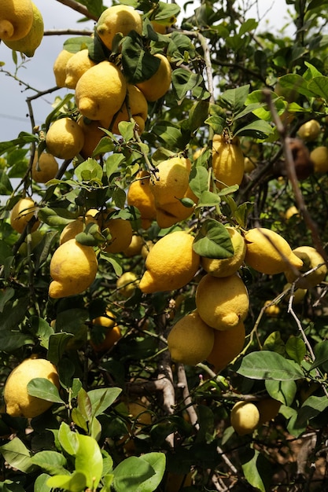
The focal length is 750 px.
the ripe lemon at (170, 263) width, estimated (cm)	6.2
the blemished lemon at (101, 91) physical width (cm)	6.6
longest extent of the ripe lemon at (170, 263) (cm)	9.0
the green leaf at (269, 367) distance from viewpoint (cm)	99.9
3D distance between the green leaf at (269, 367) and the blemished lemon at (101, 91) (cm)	42.7
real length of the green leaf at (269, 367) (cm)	8.2
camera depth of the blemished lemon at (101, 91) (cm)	98.7
